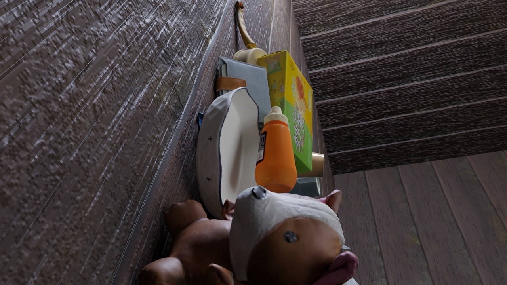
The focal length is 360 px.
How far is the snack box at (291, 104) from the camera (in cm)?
75.1
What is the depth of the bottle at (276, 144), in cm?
59.5
